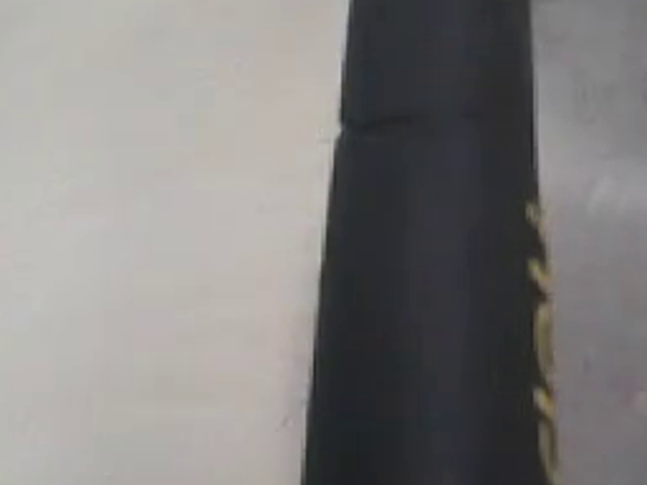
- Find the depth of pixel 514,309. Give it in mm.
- 105 mm.
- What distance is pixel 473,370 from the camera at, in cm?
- Pixel 473,370 sits about 10.0 cm away.
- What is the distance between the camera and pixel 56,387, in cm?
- Looks like 40.0 cm.
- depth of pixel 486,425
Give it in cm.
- About 9.8 cm.
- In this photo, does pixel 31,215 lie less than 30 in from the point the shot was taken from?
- yes
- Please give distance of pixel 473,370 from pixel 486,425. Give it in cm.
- The distance is about 0.5 cm.
